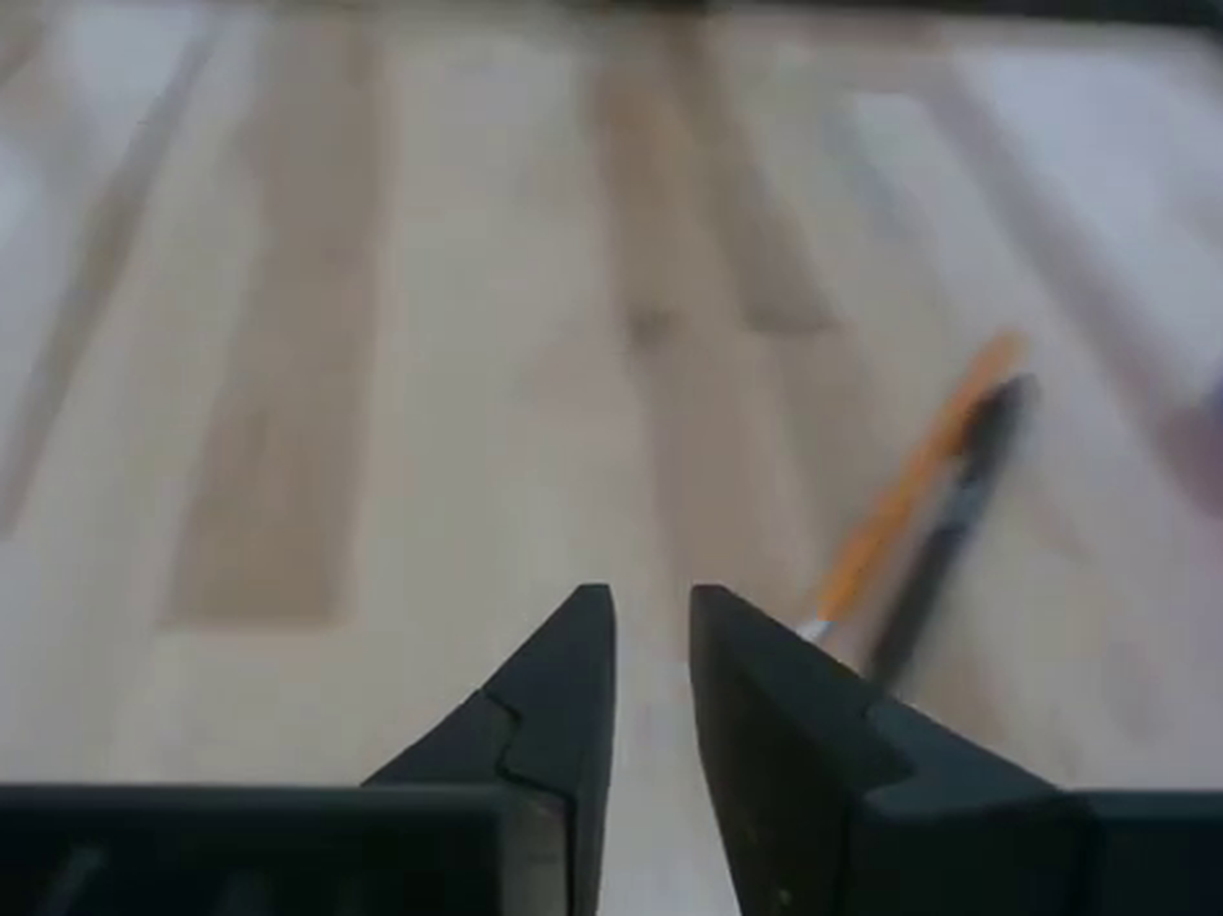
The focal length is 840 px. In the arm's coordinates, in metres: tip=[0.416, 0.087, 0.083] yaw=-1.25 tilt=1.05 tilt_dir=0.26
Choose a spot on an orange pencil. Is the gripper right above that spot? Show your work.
Orange pencil: pixel (864, 552)
Where the gripper would land: (574, 843)
Offset right in the image ≈ 0.083 m
Offset up in the image ≈ 0.081 m
Image right, in the arm's axes = (cos(yaw), sin(yaw)) = (cos(-1.25), sin(-1.25)) = (0.315, -0.949)
Image up, in the arm's axes = (-sin(yaw), cos(yaw)) = (0.949, 0.315)
Move = offset right × image right + offset up × image up = 0.083 × (0.315, -0.949) + 0.081 × (0.949, 0.315) = (0.103, -0.053) m
Goal = tip + move = (0.416, 0.087) + (0.103, -0.053) = (0.519, 0.034) m
Distance to move = √(0.103² + (-0.053)²) = 0.116 m
Lined up (within 0.02 m)? 0.116 ≥ 0.02, so no
